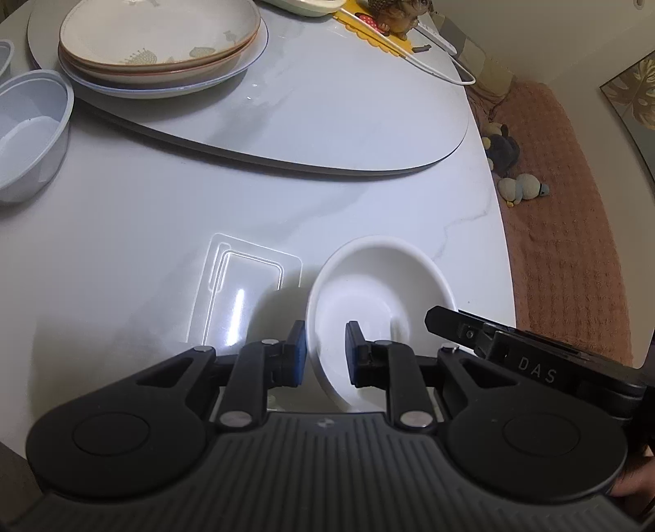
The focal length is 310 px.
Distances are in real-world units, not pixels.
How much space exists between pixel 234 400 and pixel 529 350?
0.394 feet

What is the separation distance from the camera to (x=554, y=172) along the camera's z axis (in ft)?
3.909

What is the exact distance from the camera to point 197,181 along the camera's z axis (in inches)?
8.62

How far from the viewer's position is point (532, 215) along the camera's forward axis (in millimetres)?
1218

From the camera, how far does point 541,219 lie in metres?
1.181

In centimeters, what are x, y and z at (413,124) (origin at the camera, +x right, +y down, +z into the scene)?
(10.8, -16.4, 35.3)

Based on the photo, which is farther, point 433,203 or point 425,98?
point 425,98

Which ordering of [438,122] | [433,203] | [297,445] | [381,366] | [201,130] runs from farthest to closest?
[438,122]
[433,203]
[201,130]
[381,366]
[297,445]

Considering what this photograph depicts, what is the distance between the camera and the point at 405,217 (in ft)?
1.027

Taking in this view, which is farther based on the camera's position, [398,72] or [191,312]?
[398,72]

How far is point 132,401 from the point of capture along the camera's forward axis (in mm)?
57

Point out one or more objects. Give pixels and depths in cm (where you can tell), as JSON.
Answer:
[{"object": "clear plastic tray", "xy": [245, 290]}, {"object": "white bowl", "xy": [380, 295], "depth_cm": 20.9}]

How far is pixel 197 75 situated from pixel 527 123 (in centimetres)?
181.4

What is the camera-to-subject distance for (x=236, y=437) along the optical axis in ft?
0.173

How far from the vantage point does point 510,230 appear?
1.154 meters

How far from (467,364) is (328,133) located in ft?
0.793

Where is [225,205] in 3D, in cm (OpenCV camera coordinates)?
(-7.8, -3.8, 22.4)

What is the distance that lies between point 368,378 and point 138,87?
0.754 ft
